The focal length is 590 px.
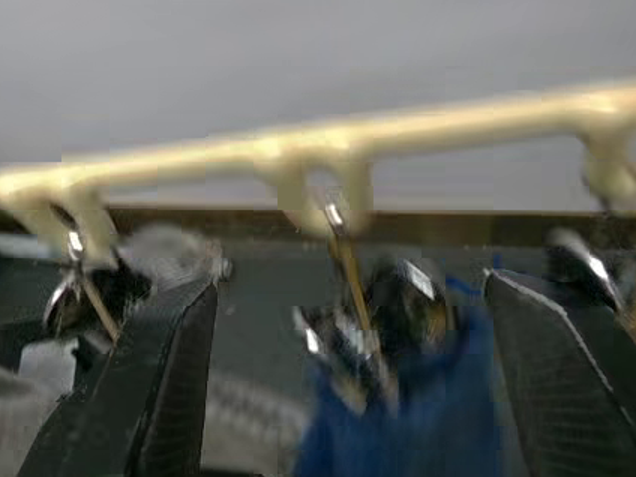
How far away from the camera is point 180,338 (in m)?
0.079

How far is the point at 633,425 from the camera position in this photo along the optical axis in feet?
0.212

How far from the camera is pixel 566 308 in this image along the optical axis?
0.082 m

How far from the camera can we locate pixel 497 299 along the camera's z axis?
0.353 ft

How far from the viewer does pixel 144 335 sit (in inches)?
3.08

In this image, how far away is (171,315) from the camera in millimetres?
83

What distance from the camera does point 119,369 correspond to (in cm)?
7.2
